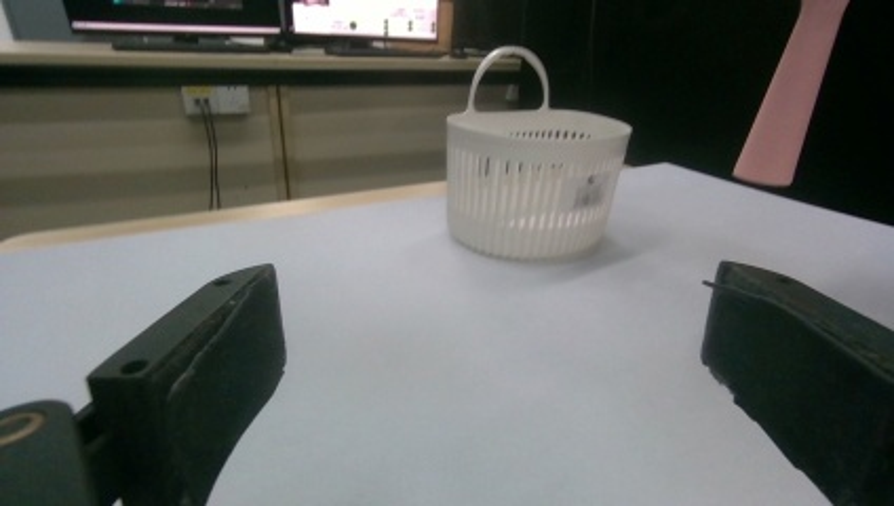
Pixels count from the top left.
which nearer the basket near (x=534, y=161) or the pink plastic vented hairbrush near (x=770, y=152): The pink plastic vented hairbrush.
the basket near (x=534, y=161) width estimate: 14.0 centimetres.
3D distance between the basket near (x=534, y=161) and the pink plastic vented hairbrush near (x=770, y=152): 14.1 centimetres.
